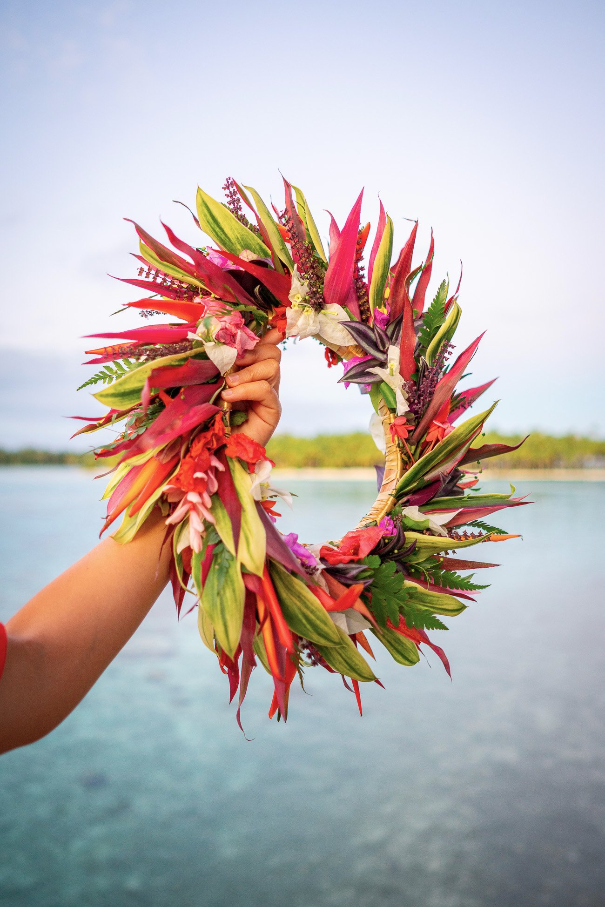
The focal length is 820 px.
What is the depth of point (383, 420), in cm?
70.6
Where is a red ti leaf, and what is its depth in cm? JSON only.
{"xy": [345, 264], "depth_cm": 66.2}
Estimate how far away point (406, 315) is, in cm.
68.4
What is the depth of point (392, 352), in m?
0.69
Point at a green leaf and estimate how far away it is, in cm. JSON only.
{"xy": [224, 599], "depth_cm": 55.9}
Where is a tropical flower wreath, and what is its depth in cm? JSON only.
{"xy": [235, 468], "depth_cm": 59.6}
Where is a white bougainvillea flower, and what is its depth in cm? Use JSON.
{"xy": [314, 319], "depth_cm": 65.7}
